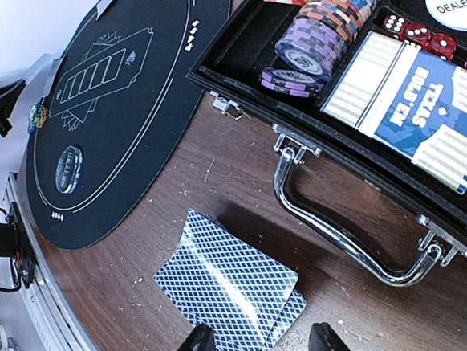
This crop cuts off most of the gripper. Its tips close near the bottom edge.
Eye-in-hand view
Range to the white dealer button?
I'd say 12.7 centimeters.
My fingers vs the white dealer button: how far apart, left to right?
About 14.2 centimeters to the right, I think.
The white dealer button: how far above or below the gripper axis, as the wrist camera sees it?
Just 15.0 centimeters up.
